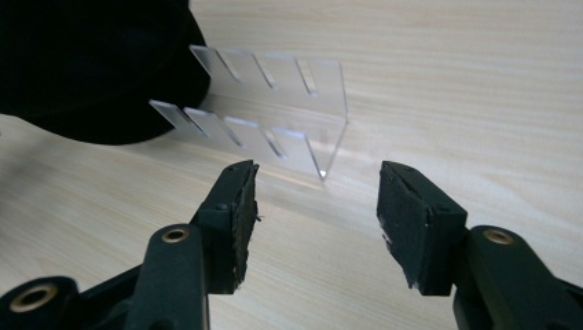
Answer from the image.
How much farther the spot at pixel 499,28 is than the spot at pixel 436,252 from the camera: 20.1 cm.
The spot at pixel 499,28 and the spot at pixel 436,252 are 29.4 cm apart.
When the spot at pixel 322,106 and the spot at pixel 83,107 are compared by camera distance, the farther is the spot at pixel 322,106.
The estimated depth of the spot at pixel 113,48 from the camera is 20.3 cm.
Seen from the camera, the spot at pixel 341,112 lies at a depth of 26.6 cm.
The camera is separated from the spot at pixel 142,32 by 21.0 cm.
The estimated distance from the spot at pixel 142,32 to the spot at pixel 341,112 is 16.7 cm.
